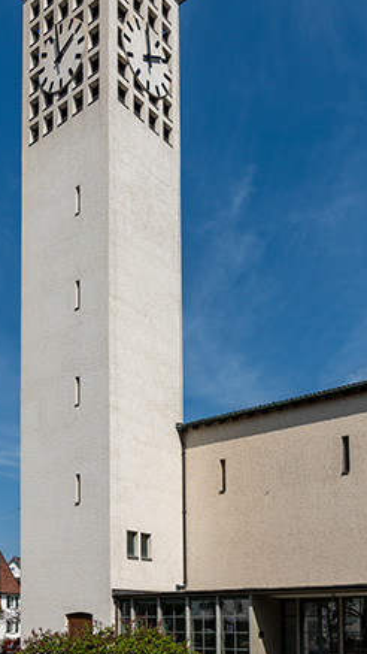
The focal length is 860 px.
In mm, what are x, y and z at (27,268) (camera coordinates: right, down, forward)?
(-7068, -2675, 39208)

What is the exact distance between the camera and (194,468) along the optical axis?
36.4 meters

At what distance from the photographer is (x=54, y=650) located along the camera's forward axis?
9.69m

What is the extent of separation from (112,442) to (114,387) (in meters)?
2.18

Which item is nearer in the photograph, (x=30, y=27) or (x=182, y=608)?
(x=182, y=608)

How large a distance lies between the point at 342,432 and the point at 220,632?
8086 mm

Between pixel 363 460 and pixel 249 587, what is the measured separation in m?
6.66

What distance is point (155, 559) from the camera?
34.6 meters

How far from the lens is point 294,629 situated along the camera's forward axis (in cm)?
3020

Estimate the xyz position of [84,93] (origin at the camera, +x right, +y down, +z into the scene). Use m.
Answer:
(-4.45, -10.48, 38.63)

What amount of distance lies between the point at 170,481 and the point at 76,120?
16451 mm

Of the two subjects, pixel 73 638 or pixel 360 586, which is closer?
pixel 73 638

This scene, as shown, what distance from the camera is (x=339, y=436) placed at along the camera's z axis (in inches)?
1213

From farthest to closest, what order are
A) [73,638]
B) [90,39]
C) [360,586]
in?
[90,39] > [360,586] > [73,638]

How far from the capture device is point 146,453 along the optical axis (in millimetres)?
35149

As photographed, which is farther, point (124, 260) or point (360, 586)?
point (124, 260)

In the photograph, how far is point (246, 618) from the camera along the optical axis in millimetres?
29150

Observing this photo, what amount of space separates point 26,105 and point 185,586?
23.7 meters

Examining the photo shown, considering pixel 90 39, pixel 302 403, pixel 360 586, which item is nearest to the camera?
pixel 360 586

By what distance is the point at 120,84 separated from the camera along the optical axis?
3847 cm

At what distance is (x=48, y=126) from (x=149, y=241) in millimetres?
7995

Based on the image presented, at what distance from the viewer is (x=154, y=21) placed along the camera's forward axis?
42567 mm

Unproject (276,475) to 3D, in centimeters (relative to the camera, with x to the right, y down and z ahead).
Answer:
(352, 560, 3257)
